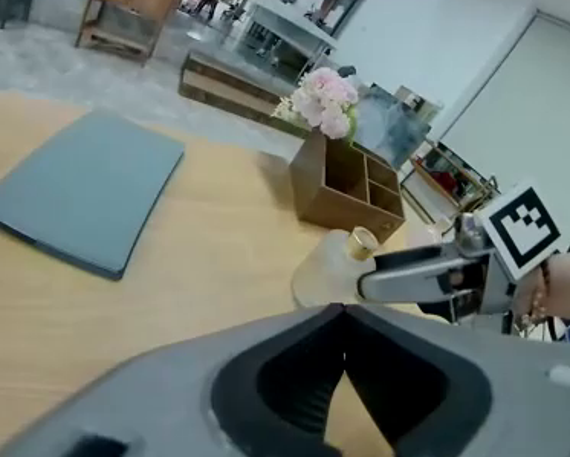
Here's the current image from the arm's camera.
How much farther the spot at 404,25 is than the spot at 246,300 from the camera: 1.67 meters.
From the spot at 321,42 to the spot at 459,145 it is 2.20 meters.
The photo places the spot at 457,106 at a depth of 1.56 meters.
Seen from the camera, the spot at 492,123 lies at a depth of 1.39 meters.
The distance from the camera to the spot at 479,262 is 0.14 meters.
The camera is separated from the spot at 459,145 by 1.70 meters.
